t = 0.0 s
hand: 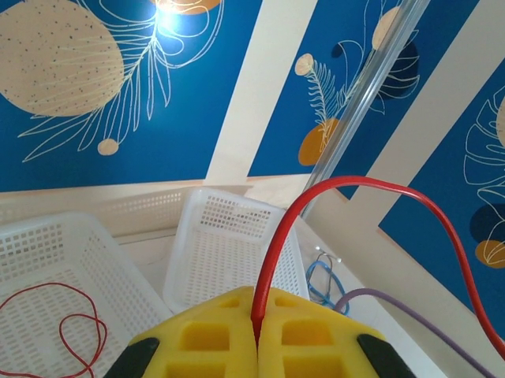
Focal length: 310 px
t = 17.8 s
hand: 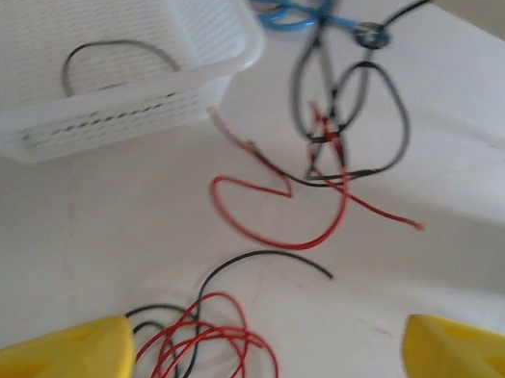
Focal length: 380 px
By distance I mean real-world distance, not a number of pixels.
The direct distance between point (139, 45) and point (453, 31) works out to 400 millimetres.
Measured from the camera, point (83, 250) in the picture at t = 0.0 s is 565 millimetres away.
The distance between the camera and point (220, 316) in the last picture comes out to 302 millimetres.
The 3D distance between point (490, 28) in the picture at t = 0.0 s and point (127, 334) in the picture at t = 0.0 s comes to 901 millimetres.
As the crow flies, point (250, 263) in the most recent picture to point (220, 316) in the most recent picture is 50 millimetres.
